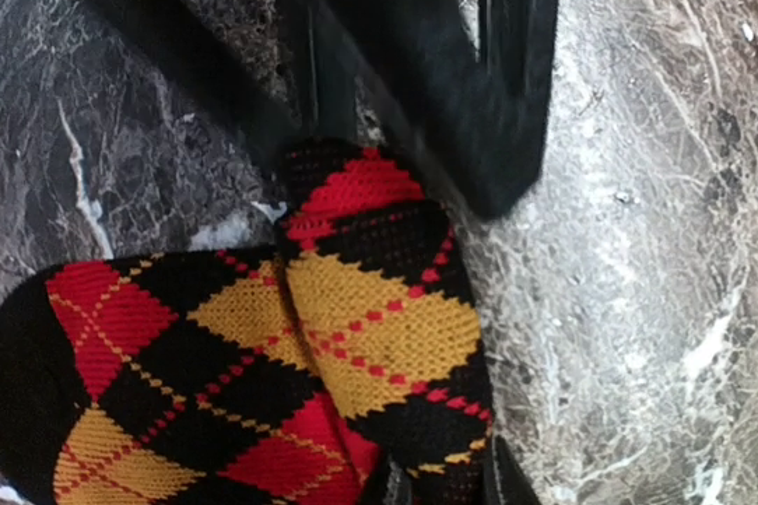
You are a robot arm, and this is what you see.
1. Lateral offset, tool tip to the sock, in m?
left: 0.057 m
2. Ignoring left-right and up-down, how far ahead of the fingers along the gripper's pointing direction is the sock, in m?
0.007 m
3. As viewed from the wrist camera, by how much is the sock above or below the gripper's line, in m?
up: 0.008 m
